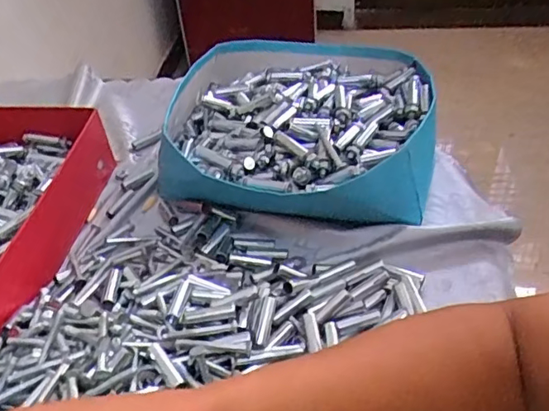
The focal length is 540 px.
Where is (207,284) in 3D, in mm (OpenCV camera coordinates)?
(-56, 66, 453)

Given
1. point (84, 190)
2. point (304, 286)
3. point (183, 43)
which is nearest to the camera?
point (304, 286)

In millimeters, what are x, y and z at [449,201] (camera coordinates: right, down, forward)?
(186, -4, 579)

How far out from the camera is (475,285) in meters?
0.49

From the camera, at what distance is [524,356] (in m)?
0.33

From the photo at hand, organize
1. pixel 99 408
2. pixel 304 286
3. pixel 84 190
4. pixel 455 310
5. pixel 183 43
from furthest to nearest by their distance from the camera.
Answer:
pixel 183 43, pixel 84 190, pixel 304 286, pixel 455 310, pixel 99 408

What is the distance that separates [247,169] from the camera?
20.03 inches

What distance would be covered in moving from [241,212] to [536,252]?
1242 millimetres

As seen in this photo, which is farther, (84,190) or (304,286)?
(84,190)

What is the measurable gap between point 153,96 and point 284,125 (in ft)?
1.07

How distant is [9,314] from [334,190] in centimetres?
29.4

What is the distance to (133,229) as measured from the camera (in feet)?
1.82

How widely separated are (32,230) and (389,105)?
14.48 inches

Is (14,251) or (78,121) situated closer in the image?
(14,251)

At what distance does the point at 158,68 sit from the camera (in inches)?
90.59

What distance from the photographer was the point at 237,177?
0.50m

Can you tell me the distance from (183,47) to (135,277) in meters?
1.97

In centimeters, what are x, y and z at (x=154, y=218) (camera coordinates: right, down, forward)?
(-12.8, 1.4, 58.1)

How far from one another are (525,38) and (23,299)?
2.19 meters

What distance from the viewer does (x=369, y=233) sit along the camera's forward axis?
0.52 m

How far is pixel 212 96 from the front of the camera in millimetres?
587

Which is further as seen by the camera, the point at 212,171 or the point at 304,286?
the point at 212,171

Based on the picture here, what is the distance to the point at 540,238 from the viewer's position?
1591 millimetres
